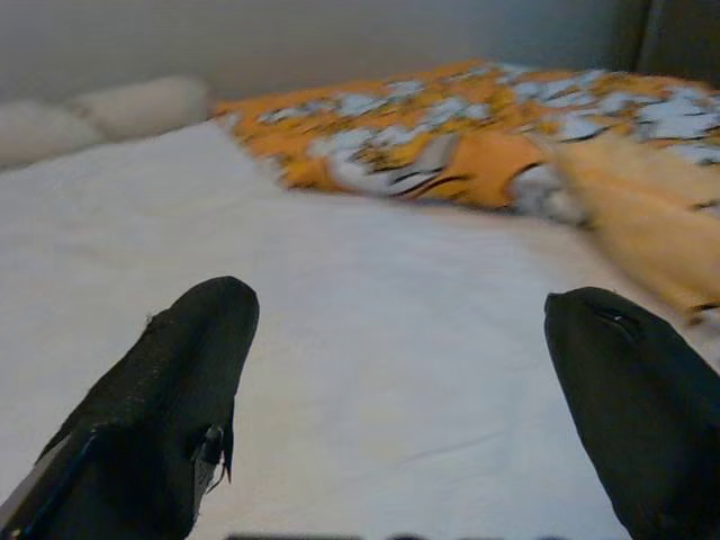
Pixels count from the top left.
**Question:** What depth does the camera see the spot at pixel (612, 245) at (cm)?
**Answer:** Maybe 44.3cm.

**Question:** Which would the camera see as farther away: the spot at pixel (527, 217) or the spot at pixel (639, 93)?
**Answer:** The farther one is the spot at pixel (639, 93).

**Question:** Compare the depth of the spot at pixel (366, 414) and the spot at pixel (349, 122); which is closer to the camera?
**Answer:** It looks like the spot at pixel (366, 414) is nearer.

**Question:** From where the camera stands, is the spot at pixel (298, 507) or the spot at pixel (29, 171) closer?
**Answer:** That would be the spot at pixel (298, 507).

